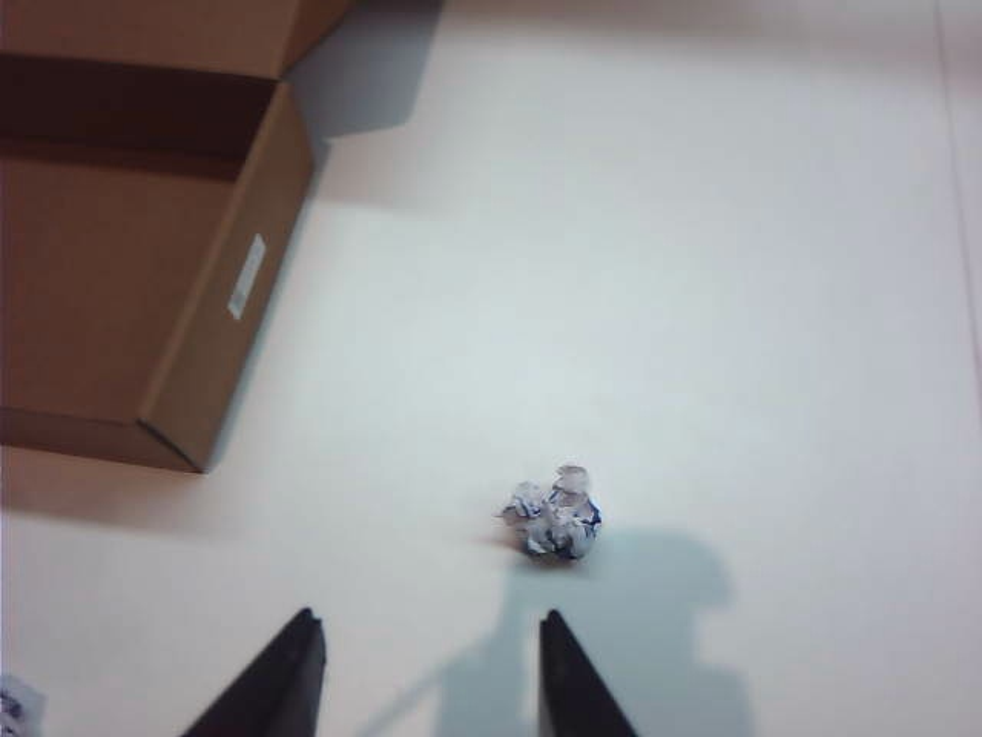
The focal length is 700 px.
[request] what's the forward distance to the ball at (554, 516) from the fingertips along the tool axis
Report lengths in cm.
[reply] 15.3 centimeters
[request] What's the distance between the gripper's fingertips and the box at (138, 231) in cm?
[reply] 35.9 centimeters
[request] On which side, left or right, of the fingers is the ball at (554, 516)?
[reply] Right
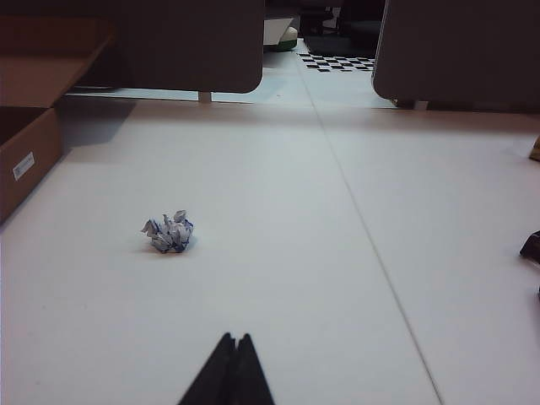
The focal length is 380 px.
[request] what's the forward distance to the paper ball at (168, 233) from the fingertips along the tool axis
Report lengths in cm.
[reply] 20.8 centimeters
[request] On which side, left or right, of the fingers is the paper ball at (168, 233)?
[reply] Left
